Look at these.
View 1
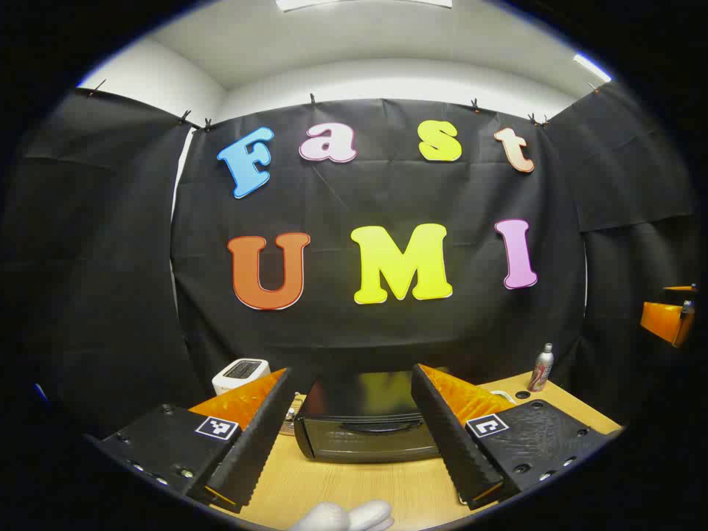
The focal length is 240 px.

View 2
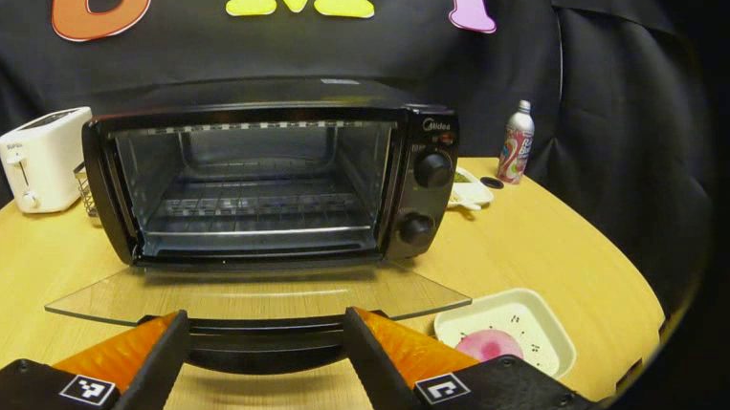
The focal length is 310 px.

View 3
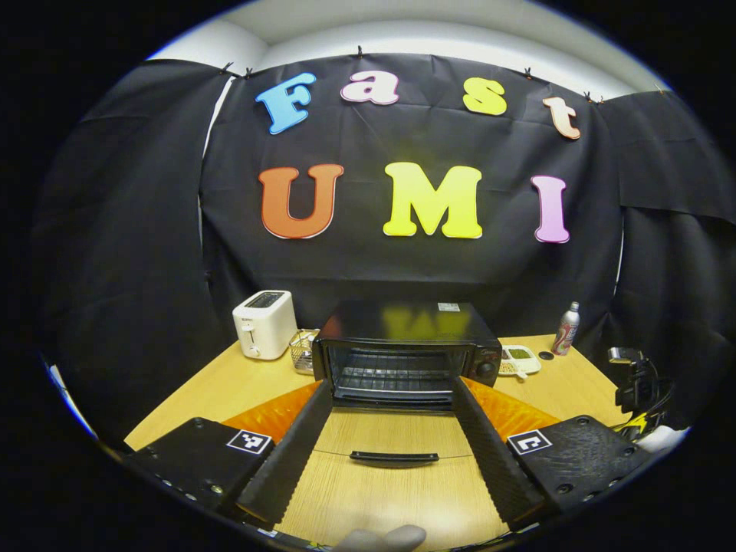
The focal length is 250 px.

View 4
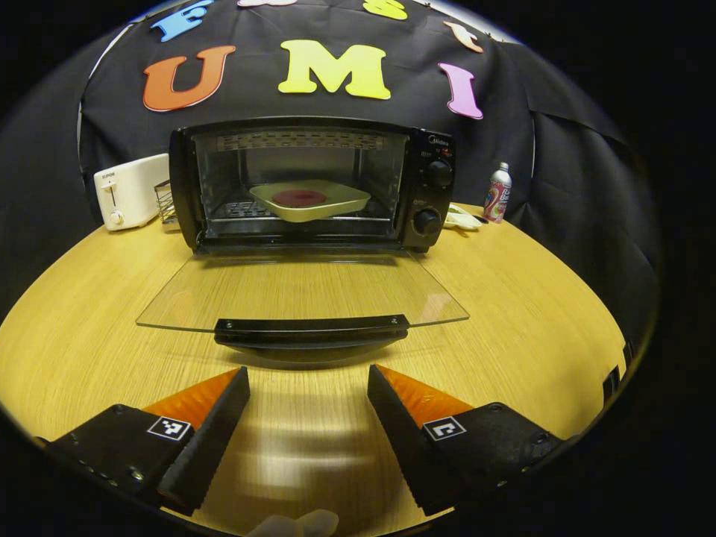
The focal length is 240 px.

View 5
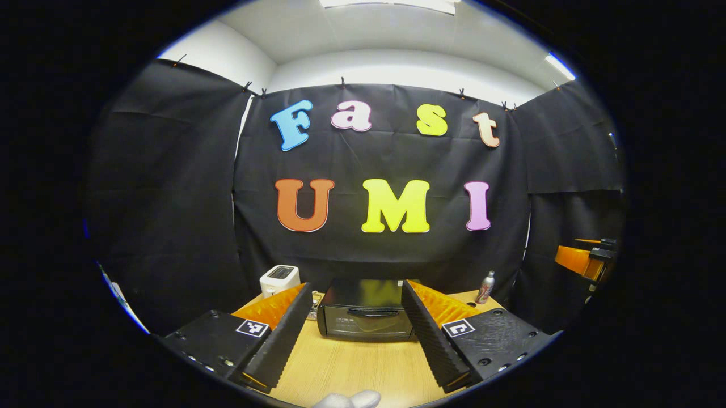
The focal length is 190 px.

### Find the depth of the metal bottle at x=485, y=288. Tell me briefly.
55.1 centimetres or so.

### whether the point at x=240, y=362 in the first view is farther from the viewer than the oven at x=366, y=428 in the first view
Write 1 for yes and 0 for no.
1

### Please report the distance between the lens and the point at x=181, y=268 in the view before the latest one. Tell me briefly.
Its depth is about 23.5 centimetres.

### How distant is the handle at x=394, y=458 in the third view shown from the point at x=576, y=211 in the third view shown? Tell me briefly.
~104.7 centimetres

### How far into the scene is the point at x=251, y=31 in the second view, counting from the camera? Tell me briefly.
Looks like 50.8 centimetres.

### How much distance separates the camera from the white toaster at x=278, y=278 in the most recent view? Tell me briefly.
About 58.7 centimetres from the camera.

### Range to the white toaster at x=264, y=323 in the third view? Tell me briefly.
I'd estimate 54.9 centimetres.

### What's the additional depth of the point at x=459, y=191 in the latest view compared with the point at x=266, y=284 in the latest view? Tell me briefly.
Estimated 31.6 centimetres.

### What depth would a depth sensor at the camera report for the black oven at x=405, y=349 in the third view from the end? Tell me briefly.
About 36.9 centimetres.

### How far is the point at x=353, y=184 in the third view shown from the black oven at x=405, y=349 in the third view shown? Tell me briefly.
About 62.5 centimetres, straight-line.

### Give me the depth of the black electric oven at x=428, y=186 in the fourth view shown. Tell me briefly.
That's 25.7 centimetres.

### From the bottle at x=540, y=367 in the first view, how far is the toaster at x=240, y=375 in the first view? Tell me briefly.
Close to 83.5 centimetres.

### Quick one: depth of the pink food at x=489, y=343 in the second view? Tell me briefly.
The depth is 24.6 centimetres.

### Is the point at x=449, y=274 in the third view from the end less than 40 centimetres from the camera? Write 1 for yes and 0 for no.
0

